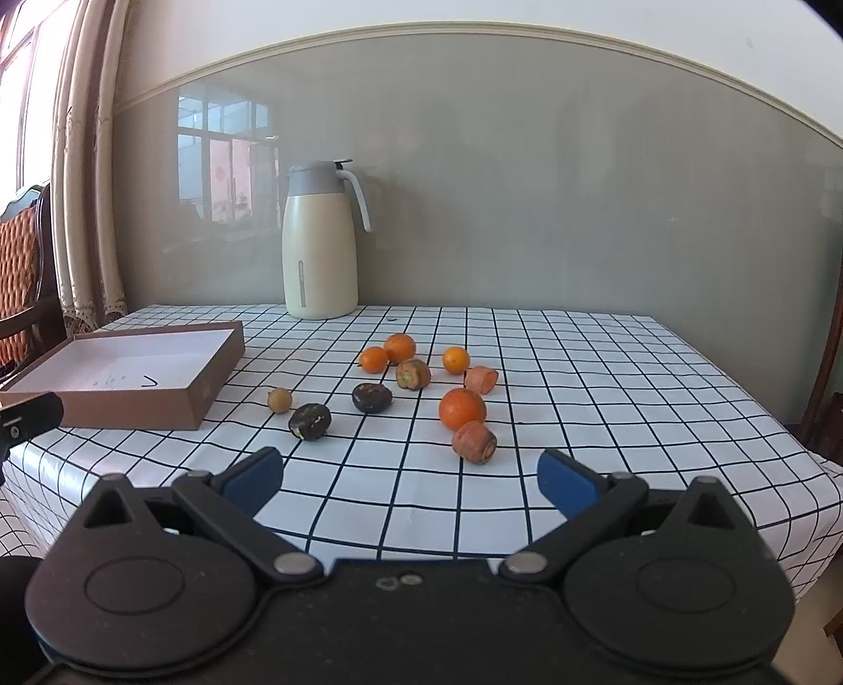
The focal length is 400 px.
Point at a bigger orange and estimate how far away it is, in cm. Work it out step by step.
Pixel: (461, 405)
Edges: (438, 414), (482, 401)
Size in the image = √((482 − 438)² + (414 − 401)²) = 46 px
Physical size ≈ 4.1 cm
Depth = focal length × physical size / size in the image = 400 × 4.1 / 46 = 35.7 cm
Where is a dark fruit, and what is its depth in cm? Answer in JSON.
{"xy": [311, 419], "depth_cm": 33.3}
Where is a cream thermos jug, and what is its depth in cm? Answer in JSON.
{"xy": [317, 232], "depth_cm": 61.9}
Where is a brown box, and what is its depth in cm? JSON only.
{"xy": [153, 379], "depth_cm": 44.7}
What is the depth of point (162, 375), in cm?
45.5
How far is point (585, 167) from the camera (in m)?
0.619
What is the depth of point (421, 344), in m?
0.565
